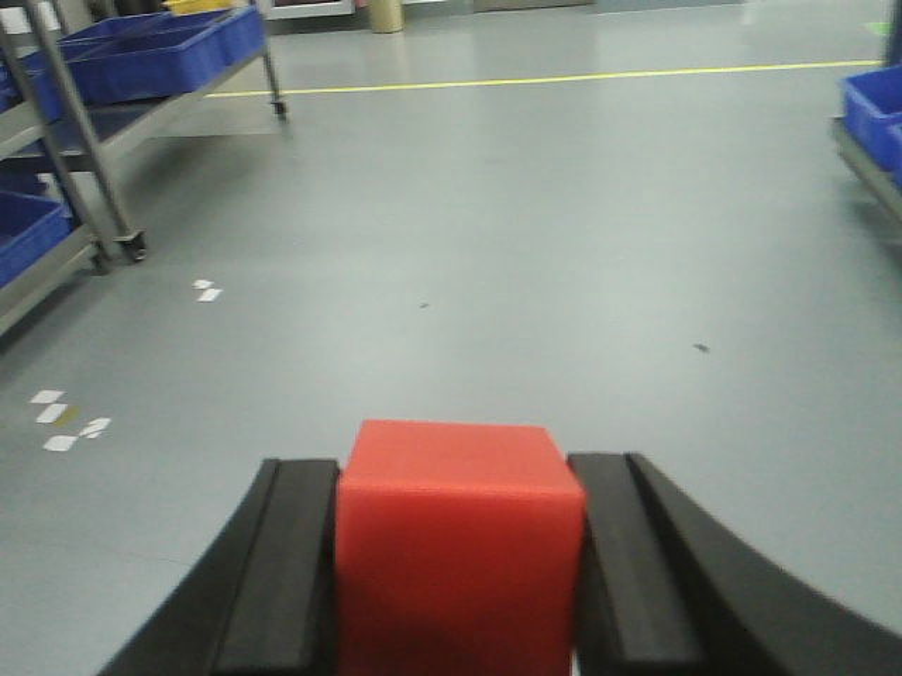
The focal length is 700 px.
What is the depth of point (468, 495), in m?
0.096
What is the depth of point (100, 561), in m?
1.333
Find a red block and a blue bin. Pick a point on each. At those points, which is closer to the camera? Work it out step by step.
Red block: at (458, 528), depth ≈ 9.7 cm
Blue bin: at (33, 238), depth ≈ 203.8 cm
Depths: 9.7 < 203.8
Closer to the camera: red block
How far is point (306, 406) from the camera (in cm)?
161.0
